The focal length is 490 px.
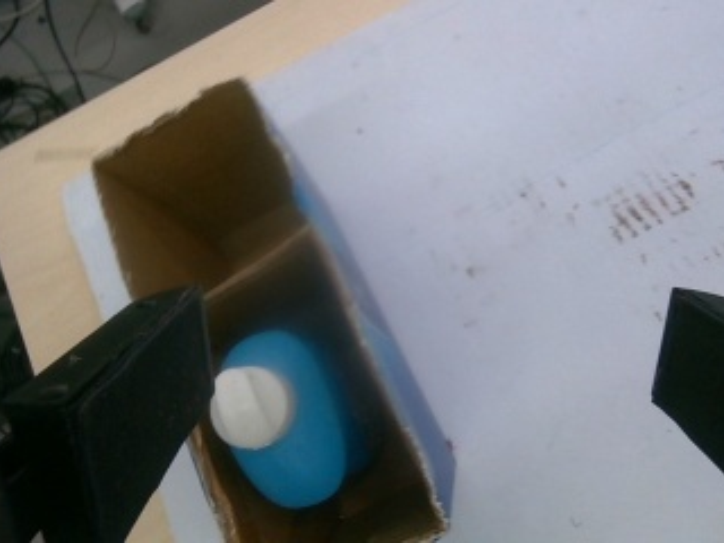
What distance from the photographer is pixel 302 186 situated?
27.2 cm

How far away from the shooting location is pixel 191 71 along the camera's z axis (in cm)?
47.2

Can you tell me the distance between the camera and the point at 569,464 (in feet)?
1.14

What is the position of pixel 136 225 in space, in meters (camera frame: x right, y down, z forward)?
(-0.133, -0.028, 0.294)

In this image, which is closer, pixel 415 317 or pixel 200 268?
pixel 200 268

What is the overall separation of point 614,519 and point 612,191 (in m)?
0.24

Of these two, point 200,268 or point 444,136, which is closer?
point 200,268

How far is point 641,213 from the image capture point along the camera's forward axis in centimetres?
37.5

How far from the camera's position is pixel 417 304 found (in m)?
0.39

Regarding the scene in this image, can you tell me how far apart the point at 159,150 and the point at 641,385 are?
1.195 ft

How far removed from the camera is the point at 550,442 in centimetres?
35.3

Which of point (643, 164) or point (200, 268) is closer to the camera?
point (200, 268)

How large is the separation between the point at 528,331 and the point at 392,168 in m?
0.17

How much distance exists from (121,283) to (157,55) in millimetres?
1144

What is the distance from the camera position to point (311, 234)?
24.0cm

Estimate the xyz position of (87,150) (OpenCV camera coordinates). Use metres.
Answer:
(-0.262, -0.115, 0.473)

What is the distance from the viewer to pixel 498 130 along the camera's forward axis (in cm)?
40.7

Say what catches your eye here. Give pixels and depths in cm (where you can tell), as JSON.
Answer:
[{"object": "open-topped blue cardboard box", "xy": [385, 374]}, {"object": "white cap", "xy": [254, 408], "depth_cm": 21.3}, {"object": "blue bottle", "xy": [292, 437], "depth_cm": 22.2}]
